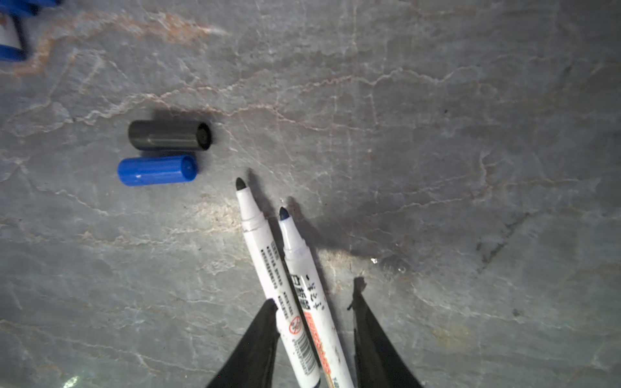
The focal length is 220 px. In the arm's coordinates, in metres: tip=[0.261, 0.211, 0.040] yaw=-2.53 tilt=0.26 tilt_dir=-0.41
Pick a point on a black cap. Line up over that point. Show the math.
Black cap: at (170, 135)
Going straight down, the gripper lands at: (316, 283)
Error right in the picture ~ -0.067 m
Error up in the picture ~ 0.069 m
Picture right, in the arm's axes = (cos(yaw), sin(yaw)) = (cos(-2.53), sin(-2.53)) = (-0.819, -0.574)
Picture up, in the arm's axes = (-sin(yaw), cos(yaw)) = (0.574, -0.819)
Move = error right * picture right + error up * picture up = -0.067 * (-0.819, -0.574) + 0.069 * (0.574, -0.819) = (0.094, -0.018) m
Goal = tip + move = (0.261, 0.211) + (0.094, -0.018) = (0.355, 0.193) m
Distance to move = sqrt(0.094**2 + (-0.018)**2) = 0.096 m
Lined up to begin with (within 0.02 m)? 0.096 >= 0.02, so no
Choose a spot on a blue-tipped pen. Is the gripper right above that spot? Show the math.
Blue-tipped pen: at (303, 268)
Going straight down, the gripper lands at: (316, 283)
Error right in the picture ~ -0.006 m
Error up in the picture ~ 0.008 m
Picture right, in the arm's axes = (cos(yaw), sin(yaw)) = (cos(-2.53), sin(-2.53)) = (-0.819, -0.574)
Picture up, in the arm's axes = (-sin(yaw), cos(yaw)) = (0.574, -0.819)
Move = error right * picture right + error up * picture up = -0.006 * (-0.819, -0.574) + 0.008 * (0.574, -0.819) = (0.010, -0.003) m
Goal = tip + move = (0.261, 0.211) + (0.010, -0.003) = (0.271, 0.208) m
Distance to move = sqrt(0.010**2 + (-0.003)**2) = 0.010 m
Lined up (within 0.02 m)? 0.010 < 0.02, so yes
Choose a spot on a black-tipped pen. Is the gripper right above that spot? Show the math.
Black-tipped pen: at (267, 262)
Going straight down, the gripper lands at: (316, 283)
Error right in the picture ~ -0.025 m
Error up in the picture ~ 0.010 m
Picture right, in the arm's axes = (cos(yaw), sin(yaw)) = (cos(-2.53), sin(-2.53)) = (-0.819, -0.574)
Picture up, in the arm's axes = (-sin(yaw), cos(yaw)) = (0.574, -0.819)
Move = error right * picture right + error up * picture up = -0.025 * (-0.819, -0.574) + 0.010 * (0.574, -0.819) = (0.026, 0.006) m
Goal = tip + move = (0.261, 0.211) + (0.026, 0.006) = (0.287, 0.217) m
Distance to move = sqrt(0.026**2 + 0.006**2) = 0.027 m
Lined up (within 0.02 m)? 0.027 >= 0.02, so no
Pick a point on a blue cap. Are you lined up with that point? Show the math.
Blue cap: at (157, 170)
Going straight down, the gripper lands at: (316, 283)
Error right in the picture ~ -0.078 m
Error up in the picture ~ 0.053 m
Picture right, in the arm's axes = (cos(yaw), sin(yaw)) = (cos(-2.53), sin(-2.53)) = (-0.819, -0.574)
Picture up, in the arm's axes = (-sin(yaw), cos(yaw)) = (0.574, -0.819)
Move = error right * picture right + error up * picture up = -0.078 * (-0.819, -0.574) + 0.053 * (0.574, -0.819) = (0.094, 0.001) m
Goal = tip + move = (0.261, 0.211) + (0.094, 0.001) = (0.355, 0.212) m
Distance to move = sqrt(0.094**2 + 0.001**2) = 0.094 m
Lined up (within 0.02 m)? 0.094 >= 0.02, so no
